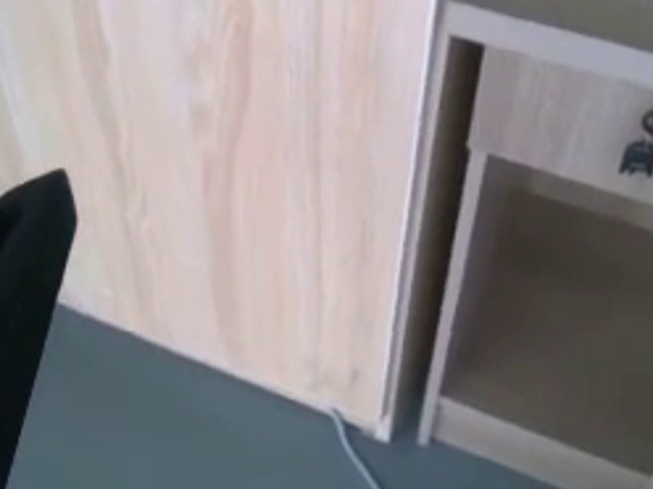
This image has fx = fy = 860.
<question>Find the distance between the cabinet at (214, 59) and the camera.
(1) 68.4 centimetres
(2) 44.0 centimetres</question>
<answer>(1)</answer>
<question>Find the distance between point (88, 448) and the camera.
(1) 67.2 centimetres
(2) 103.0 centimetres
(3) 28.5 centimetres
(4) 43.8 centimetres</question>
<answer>(2)</answer>
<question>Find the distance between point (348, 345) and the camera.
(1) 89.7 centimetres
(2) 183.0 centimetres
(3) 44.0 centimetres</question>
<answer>(1)</answer>
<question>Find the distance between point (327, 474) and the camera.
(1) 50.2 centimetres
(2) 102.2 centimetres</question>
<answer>(2)</answer>
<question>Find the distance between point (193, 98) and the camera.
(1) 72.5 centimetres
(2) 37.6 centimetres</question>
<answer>(1)</answer>
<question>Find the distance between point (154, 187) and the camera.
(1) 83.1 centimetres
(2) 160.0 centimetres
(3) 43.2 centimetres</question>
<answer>(1)</answer>
